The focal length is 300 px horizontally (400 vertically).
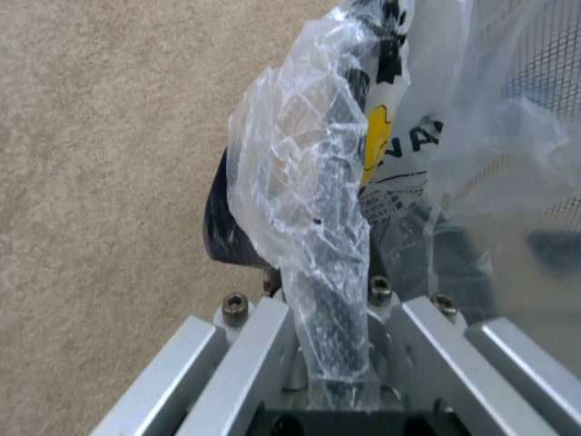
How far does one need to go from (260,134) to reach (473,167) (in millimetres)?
184

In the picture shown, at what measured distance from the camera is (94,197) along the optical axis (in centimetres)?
31.5

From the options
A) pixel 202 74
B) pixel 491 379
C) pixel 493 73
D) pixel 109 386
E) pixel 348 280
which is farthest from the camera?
pixel 202 74

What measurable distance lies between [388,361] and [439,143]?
0.15 meters

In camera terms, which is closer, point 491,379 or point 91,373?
point 491,379

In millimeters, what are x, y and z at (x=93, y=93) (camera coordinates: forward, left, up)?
(337, 229, 109)

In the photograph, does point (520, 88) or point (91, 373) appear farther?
point (91, 373)

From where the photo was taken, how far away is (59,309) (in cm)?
29.0

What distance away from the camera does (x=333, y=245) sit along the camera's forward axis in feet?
0.32

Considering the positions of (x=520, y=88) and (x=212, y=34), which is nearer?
(x=520, y=88)

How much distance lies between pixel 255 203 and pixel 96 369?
267 millimetres

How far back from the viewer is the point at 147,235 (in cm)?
31.2

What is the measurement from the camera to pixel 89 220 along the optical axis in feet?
1.01

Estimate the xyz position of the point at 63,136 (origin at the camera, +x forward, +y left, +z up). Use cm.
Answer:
(32.4, 25.4, 6.9)

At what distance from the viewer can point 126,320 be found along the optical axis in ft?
0.96

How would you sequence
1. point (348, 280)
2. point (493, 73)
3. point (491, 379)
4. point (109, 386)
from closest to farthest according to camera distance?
point (491, 379)
point (348, 280)
point (493, 73)
point (109, 386)

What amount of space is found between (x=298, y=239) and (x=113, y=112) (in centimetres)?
32.9

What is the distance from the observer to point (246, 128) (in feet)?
0.41

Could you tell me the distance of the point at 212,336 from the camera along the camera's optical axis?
0.275 feet

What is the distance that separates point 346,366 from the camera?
3.68 inches

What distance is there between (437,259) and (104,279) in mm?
329

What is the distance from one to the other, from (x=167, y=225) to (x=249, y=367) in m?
0.27

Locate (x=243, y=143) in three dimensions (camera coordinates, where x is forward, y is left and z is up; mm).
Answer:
(127, 20, 24)
